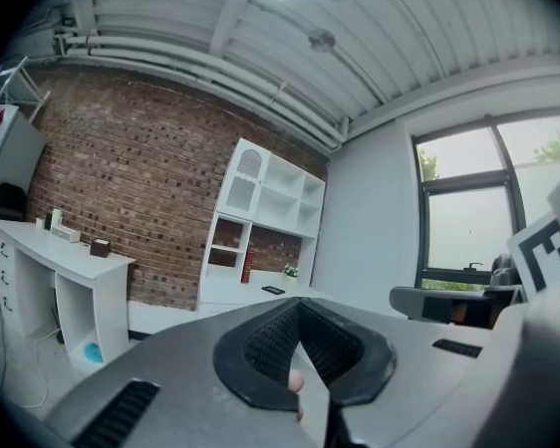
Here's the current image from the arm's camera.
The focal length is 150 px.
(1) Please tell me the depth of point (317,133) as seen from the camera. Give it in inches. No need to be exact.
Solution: It's roughly 63 inches from the lens.
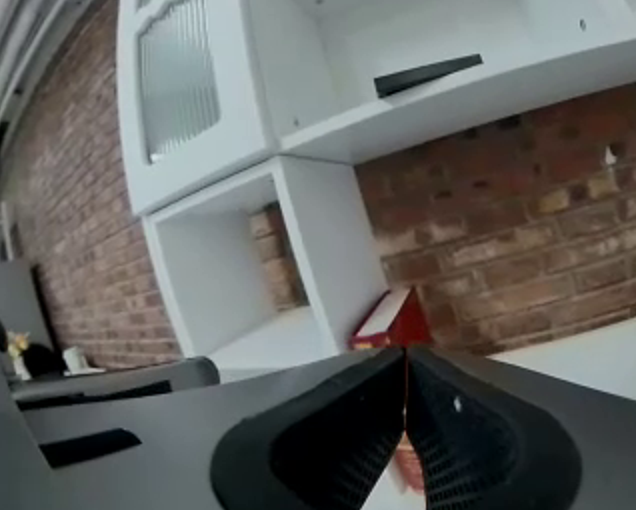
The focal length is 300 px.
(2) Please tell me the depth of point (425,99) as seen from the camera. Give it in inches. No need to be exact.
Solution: It's roughly 10 inches from the lens.
